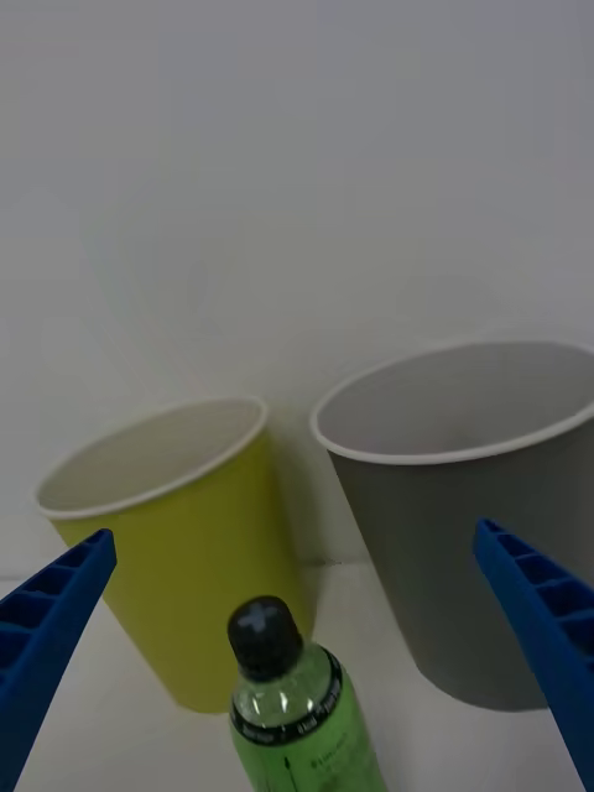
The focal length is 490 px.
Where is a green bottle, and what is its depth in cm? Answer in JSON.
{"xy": [290, 713], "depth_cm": 21.3}
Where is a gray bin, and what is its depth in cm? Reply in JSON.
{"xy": [417, 460], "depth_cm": 26.8}
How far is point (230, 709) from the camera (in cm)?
23.0
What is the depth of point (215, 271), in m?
0.456
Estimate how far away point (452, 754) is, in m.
0.337
